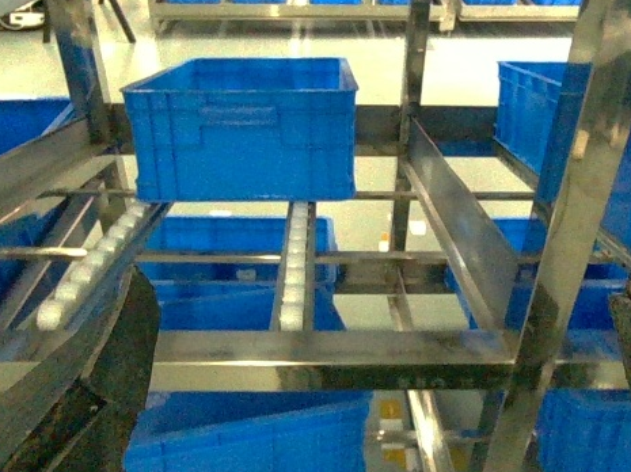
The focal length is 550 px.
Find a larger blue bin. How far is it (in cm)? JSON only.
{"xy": [201, 238], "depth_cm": 132.2}
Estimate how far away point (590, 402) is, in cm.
73.7
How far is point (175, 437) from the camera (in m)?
0.67
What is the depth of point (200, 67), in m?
1.11
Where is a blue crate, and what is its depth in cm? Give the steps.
Pixel: (228, 129)
Opposite edges: (133, 130), (353, 128)
Span in the image = sqrt((353 - 133)^2 + (130 - 128)^2) = 220 px
True span: about 29.9 cm
Depth = focal length * true span / span in the image = 550 * 29.9 / 220 = 74.8 cm
